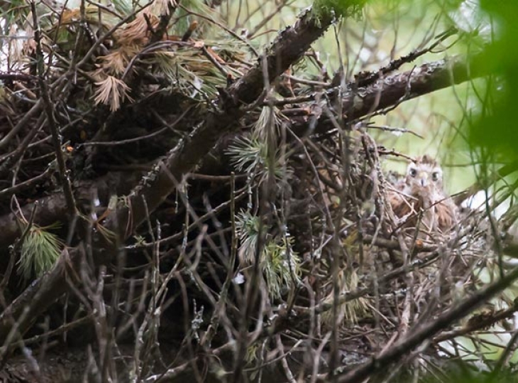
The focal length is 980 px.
Q: Range to the bird (meters)? Reply in plain English.
A: Roughly 1.45 meters from the viewpoint.
Q: Could you estimate how far the point at [130, 108] is from the camera (meters)? Reply in plain English.
A: Estimated at 1.24 meters.
Q: What's the z-distance of the point at [409, 181] from the camera (meters)? Reply in plain English.
A: I'd say 1.54 meters.
